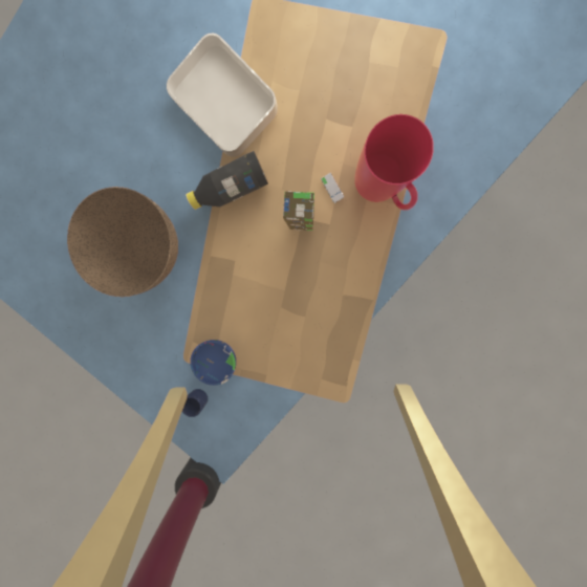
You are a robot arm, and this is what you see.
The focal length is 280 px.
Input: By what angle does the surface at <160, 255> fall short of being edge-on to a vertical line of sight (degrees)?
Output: around 90°
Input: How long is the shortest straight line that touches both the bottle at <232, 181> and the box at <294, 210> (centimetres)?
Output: around 5.5 cm
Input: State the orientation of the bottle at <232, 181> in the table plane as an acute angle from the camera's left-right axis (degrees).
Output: around 23°
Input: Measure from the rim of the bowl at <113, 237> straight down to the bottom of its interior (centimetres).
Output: around 8.6 cm
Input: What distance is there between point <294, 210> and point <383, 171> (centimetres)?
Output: around 21.3 cm
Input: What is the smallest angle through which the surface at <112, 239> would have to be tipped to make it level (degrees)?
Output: around 55°
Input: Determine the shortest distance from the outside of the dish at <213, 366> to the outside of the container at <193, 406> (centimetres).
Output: around 2.4 cm
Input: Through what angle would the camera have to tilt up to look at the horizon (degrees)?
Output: around 83°
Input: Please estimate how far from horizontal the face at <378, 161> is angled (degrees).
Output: around 0°
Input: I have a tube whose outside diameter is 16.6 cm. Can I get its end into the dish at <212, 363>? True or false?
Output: false
